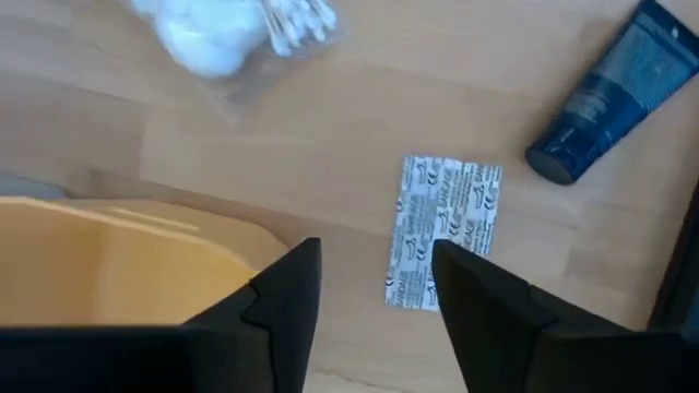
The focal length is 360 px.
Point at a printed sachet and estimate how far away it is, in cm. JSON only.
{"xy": [443, 228], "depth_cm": 20.4}
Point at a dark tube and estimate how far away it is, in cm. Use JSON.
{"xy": [617, 93], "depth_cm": 16.8}
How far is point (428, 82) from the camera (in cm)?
19.5
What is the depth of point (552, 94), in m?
0.190
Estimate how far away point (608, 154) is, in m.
0.191
